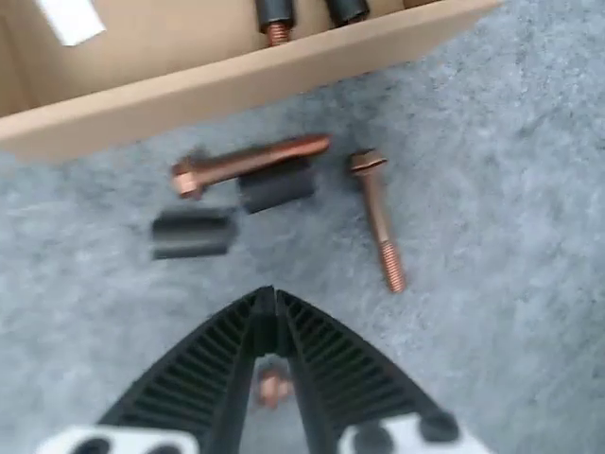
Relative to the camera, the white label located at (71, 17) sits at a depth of 7 inches.
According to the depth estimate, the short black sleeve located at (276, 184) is 8 inches from the camera.
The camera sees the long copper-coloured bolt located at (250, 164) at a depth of 8 inches.
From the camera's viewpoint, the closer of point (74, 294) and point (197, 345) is point (197, 345).
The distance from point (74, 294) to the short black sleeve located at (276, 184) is 4 inches.
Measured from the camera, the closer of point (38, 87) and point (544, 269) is point (38, 87).
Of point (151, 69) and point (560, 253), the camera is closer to point (151, 69).
